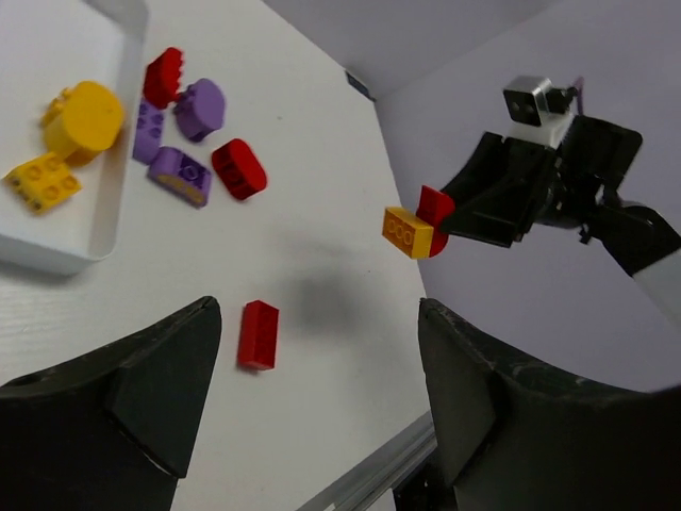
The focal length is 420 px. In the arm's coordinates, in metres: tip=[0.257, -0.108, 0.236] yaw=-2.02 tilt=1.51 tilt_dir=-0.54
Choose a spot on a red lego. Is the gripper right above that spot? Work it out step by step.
Red lego: pixel (259, 319)
Spot straight below the gripper: (29, 399)
Offset right in the picture ≈ 0.164 m
Offset up in the picture ≈ 0.110 m
Picture right, in the arm's axes = (cos(yaw), sin(yaw)) = (cos(-2.02), sin(-2.02)) = (-0.434, -0.901)
Picture up, in the arm's axes = (-sin(yaw), cos(yaw)) = (0.901, -0.434)
Move = offset right × picture right + offset up × picture up = 0.164 × (-0.434, -0.901) + 0.110 × (0.901, -0.434) = (0.028, -0.196) m
Target = tip + move = (0.257, -0.108) + (0.028, -0.196) = (0.285, -0.304) m
Length of the move = √(0.028² + (-0.196)²) = 0.198 m
Lined up (within 0.02 m)? 0.198 ≥ 0.02, so no
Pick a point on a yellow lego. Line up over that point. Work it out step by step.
Yellow lego: pixel (44, 181)
Spot straight below the gripper: (29, 399)
Offset right in the picture ≈ -0.051 m (as if seen from straight overhead; perspective puts the point's pixel right of the landing spot)
Offset up in the picture ≈ 0.132 m
Picture right, in the arm's axes = (cos(yaw), sin(yaw)) = (cos(-2.02), sin(-2.02)) = (-0.434, -0.901)
Picture up, in the arm's axes = (-sin(yaw), cos(yaw)) = (0.901, -0.434)
Move = offset right × picture right + offset up × picture up = -0.051 × (-0.434, -0.901) + 0.132 × (0.901, -0.434) = (0.141, -0.011) m
Target = tip + move = (0.257, -0.108) + (0.141, -0.011) = (0.398, -0.119) m
Length of the move = √(0.141² + (-0.011)²) = 0.141 m
Already lined up (within 0.02 m)? 0.141 ≥ 0.02, so no
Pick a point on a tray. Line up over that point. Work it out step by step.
Tray: pixel (62, 43)
Spot straight below the gripper: (29, 399)
Offset right in the picture ≈ -0.083 m (as if seen from straight overhead; perspective puts the point's pixel right of the landing spot)
Offset up in the picture ≈ 0.273 m
Picture right, in the arm's axes = (cos(yaw), sin(yaw)) = (cos(-2.02), sin(-2.02)) = (-0.434, -0.901)
Picture up, in the arm's axes = (-sin(yaw), cos(yaw)) = (0.901, -0.434)
Move = offset right × picture right + offset up × picture up = -0.083 × (-0.434, -0.901) + 0.273 × (0.901, -0.434) = (0.282, -0.044) m
Target = tip + move = (0.257, -0.108) + (0.282, -0.044) = (0.539, -0.152) m
Length of the move = √(0.282² + (-0.044)²) = 0.285 m
Already lined up (within 0.02 m)? 0.285 ≥ 0.02, so no
